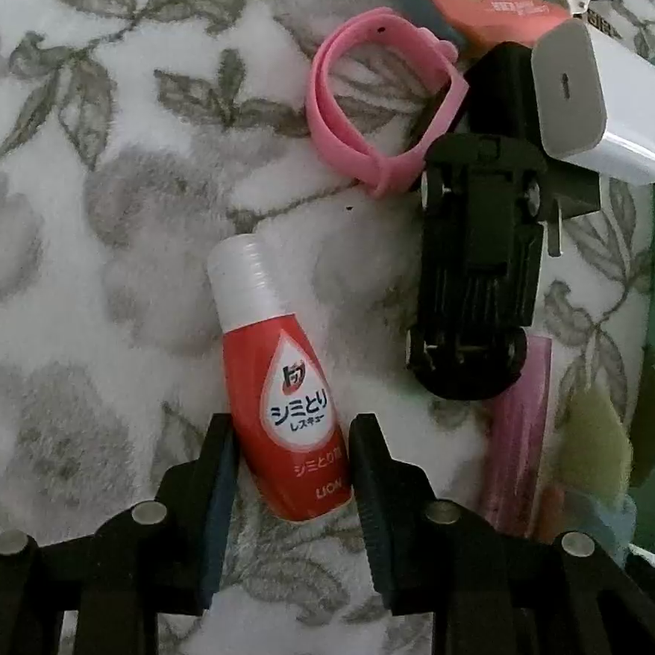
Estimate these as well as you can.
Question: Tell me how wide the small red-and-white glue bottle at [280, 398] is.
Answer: I'd say 24mm.

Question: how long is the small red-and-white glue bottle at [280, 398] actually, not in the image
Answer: Somewhere around 78mm.

